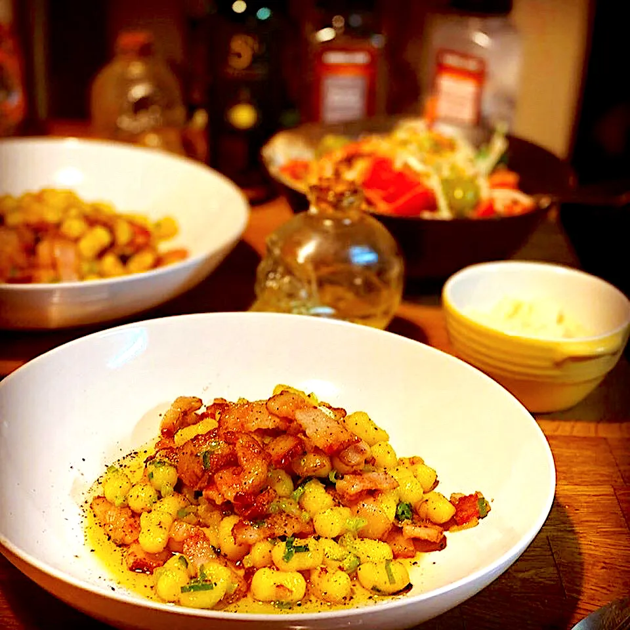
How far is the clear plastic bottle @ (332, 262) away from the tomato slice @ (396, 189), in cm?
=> 11.5
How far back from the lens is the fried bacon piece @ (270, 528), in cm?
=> 65.8
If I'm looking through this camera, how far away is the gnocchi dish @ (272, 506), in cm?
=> 66.6
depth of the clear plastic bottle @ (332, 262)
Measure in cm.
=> 82.9
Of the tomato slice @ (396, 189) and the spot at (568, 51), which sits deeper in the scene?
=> spot at (568, 51)
